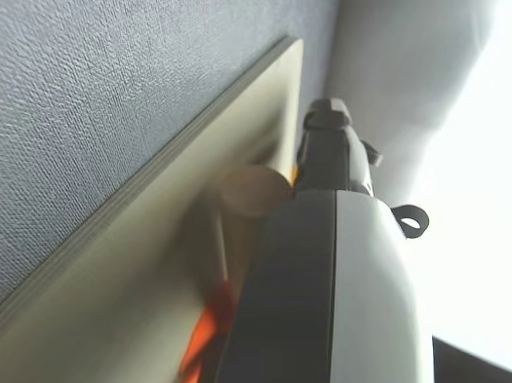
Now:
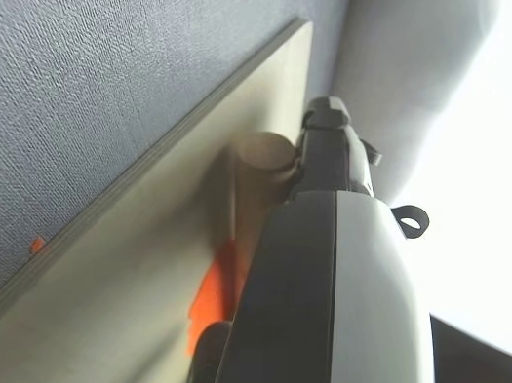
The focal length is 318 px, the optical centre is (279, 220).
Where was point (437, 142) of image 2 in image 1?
[435, 160]
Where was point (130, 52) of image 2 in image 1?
[87, 69]
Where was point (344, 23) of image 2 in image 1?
[333, 43]
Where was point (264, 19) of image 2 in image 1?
[252, 36]
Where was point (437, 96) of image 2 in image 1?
[433, 113]
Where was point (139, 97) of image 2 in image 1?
[104, 126]
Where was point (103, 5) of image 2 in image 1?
[45, 8]
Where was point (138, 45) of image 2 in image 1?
[99, 61]
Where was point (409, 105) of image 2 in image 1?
[404, 123]
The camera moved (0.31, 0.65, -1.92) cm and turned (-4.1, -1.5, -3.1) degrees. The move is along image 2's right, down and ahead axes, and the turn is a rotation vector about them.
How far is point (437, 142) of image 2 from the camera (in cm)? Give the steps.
Match in image 1: (435, 160)
Lens distortion: small
With the camera's turn undone = (435, 160) rotated by (4.1, 1.5, 3.1) degrees = (452, 144)
Disparity in x = 452 - 437 = 15 px
Pixels from centre = 452 - 279 = 173 px
Depth = (focal length * move right - pixels from centre * move ahead) / disparity = (318 * 0.31 - 173 * (-1.92)) / 15 = (98.58 - (-332.16)) / 15 = 430.74 / 15 = 28.7 cm
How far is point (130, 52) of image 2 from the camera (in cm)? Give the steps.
Match in image 1: (87, 69)
Lens distortion: too large to triangulate
Estimated depth: about 8.1 cm
